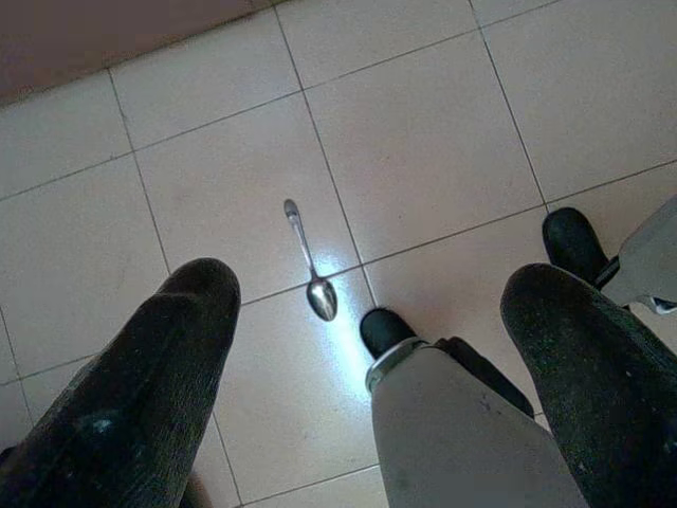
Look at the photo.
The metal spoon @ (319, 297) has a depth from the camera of 0.654 m.
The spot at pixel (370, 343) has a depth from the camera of 0.625 m.
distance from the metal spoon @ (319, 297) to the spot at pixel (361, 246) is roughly 0.101 m
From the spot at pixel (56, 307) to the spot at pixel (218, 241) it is 0.286 m.
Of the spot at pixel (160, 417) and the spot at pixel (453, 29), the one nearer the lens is the spot at pixel (160, 417).
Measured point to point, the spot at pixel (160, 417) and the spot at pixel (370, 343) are 0.578 m apart.
